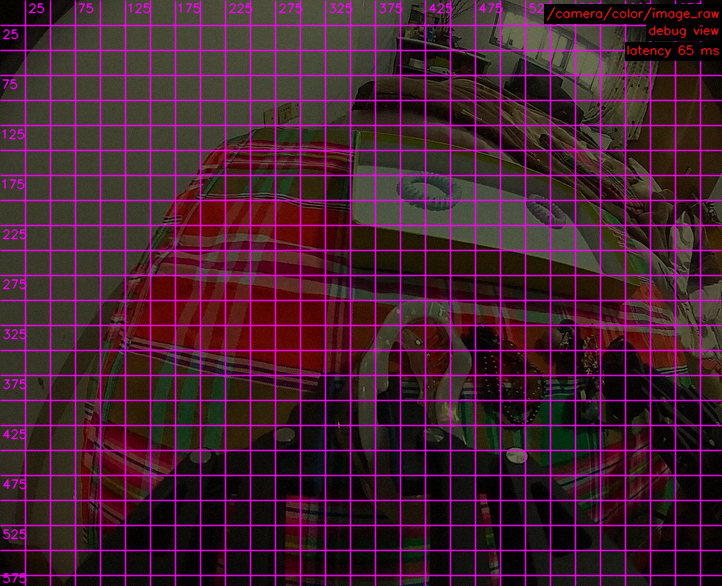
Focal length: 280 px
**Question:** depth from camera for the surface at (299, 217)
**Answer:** 19 centimetres

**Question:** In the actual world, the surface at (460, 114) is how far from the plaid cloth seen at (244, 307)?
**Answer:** 48 centimetres

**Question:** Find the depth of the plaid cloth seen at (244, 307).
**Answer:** 14 centimetres

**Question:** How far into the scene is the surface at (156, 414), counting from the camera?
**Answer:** 10 centimetres

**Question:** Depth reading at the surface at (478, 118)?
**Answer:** 38 centimetres

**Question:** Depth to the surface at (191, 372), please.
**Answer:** 12 centimetres

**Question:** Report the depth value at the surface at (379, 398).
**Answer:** 10 centimetres

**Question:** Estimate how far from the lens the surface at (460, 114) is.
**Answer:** 38 centimetres

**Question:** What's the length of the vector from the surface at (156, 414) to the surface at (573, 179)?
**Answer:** 77 centimetres

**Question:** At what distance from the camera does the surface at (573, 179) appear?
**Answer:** 44 centimetres

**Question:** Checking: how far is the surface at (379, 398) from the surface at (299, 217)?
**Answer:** 14 centimetres

